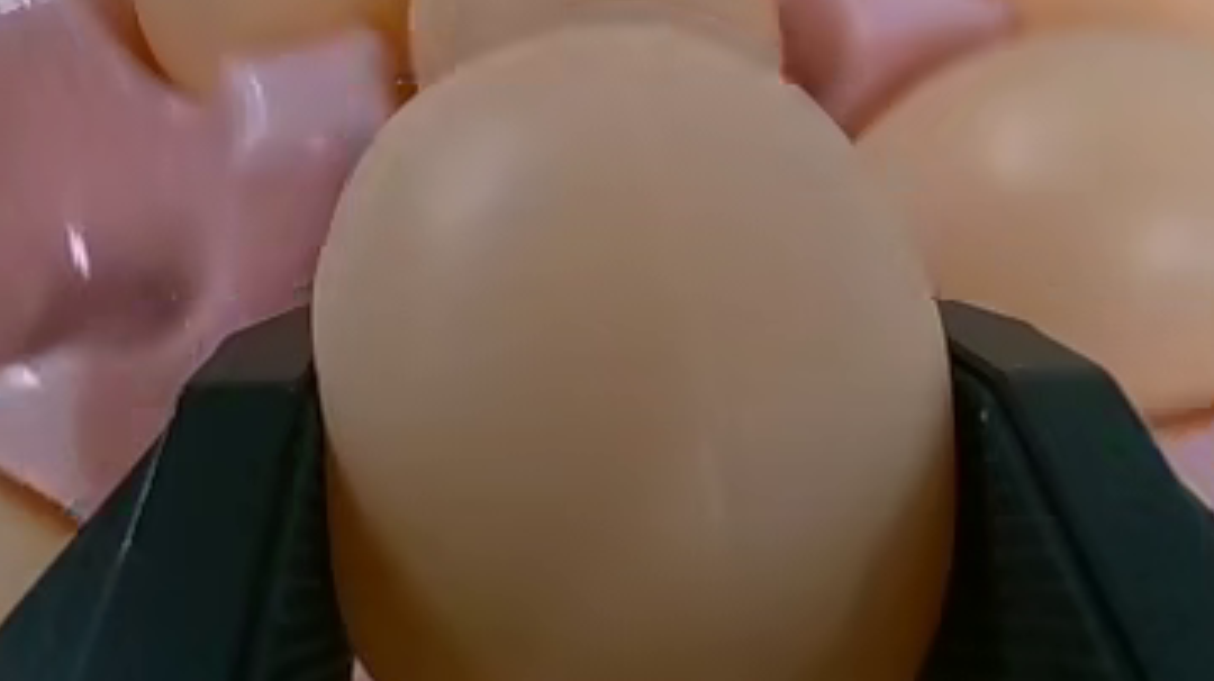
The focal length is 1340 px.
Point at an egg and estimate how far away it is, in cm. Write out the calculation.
Position in the image: (635, 338)
Endpoints: (339, 466), (950, 411)
Size in the image = sqrt((950 - 339)^2 + (466 - 411)^2) = 613 px
Actual size ≈ 3.5 cm
Distance = focal length * actual size / size in the image = 1340 * 3.5 / 613 = 7.7 cm
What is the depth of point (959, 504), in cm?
7.8
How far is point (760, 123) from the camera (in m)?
0.08
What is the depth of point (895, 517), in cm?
7.3
